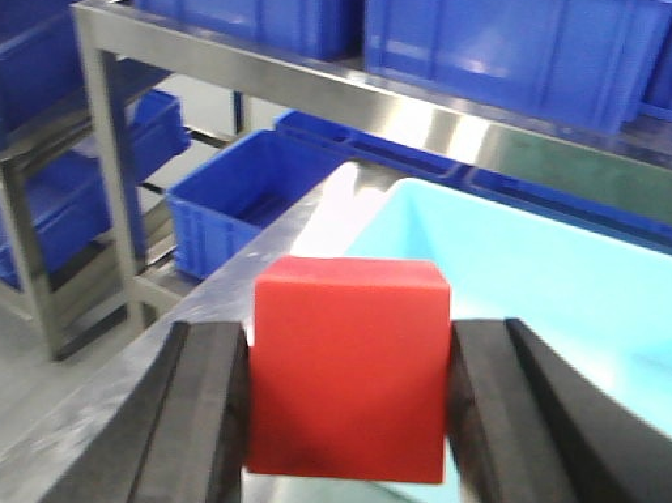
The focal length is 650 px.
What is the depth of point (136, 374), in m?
0.473
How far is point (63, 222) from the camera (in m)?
1.477
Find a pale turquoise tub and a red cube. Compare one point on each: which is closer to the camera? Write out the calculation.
Pale turquoise tub: at (605, 315), depth ≈ 52.4 cm
Red cube: at (351, 374), depth ≈ 11.3 cm
Comparison: 11.3 < 52.4
Closer to the camera: red cube
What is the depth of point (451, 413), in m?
0.106
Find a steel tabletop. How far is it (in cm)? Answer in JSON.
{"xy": [76, 416], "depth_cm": 44.4}
